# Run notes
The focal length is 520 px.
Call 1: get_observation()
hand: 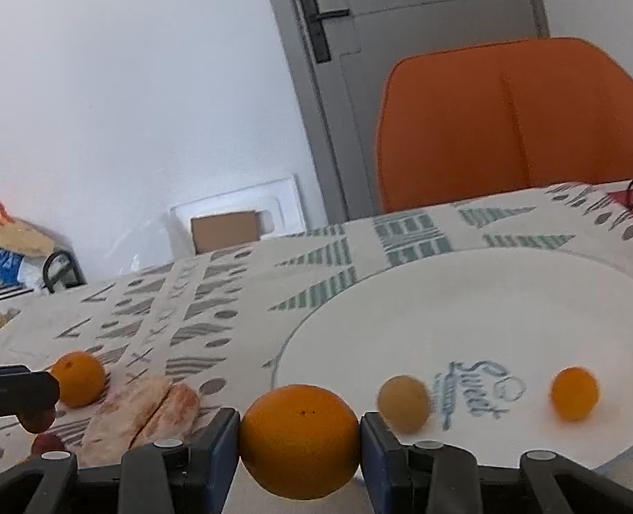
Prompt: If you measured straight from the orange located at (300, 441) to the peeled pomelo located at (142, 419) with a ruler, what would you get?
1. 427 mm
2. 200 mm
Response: 2

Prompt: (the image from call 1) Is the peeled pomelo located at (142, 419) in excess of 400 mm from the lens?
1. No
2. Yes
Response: 1

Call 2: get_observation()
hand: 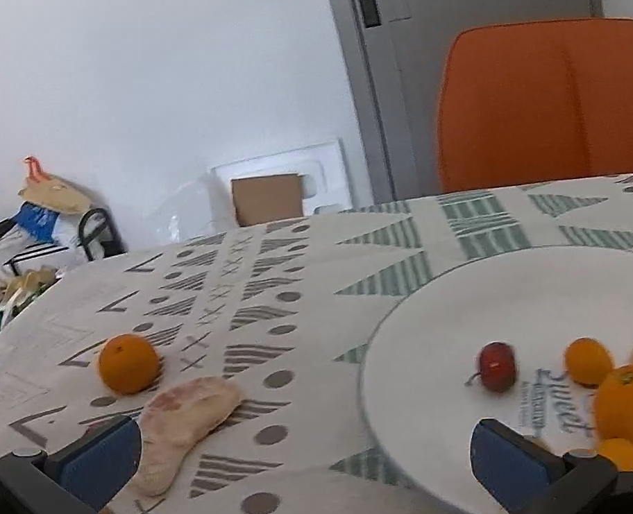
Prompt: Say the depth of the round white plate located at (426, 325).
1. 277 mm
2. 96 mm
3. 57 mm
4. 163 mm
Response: 1

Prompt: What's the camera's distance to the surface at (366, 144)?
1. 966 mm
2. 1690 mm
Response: 2

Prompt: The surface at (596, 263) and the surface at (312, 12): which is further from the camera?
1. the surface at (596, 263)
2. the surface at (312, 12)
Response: 2

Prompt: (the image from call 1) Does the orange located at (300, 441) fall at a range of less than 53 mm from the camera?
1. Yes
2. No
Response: 2

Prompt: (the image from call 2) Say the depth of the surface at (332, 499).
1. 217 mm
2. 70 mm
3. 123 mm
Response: 1

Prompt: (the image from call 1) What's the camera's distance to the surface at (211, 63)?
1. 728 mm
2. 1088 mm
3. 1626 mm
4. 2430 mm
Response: 3

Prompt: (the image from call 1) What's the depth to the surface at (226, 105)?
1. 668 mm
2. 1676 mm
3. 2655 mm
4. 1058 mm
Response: 2

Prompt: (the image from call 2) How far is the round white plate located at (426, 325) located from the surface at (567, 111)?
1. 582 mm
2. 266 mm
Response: 1

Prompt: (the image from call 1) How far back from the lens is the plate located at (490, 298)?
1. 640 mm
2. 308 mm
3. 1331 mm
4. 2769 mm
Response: 2

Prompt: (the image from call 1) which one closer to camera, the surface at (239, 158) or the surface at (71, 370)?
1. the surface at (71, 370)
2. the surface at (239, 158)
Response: 1

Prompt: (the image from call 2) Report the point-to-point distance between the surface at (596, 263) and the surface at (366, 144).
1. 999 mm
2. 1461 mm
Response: 2

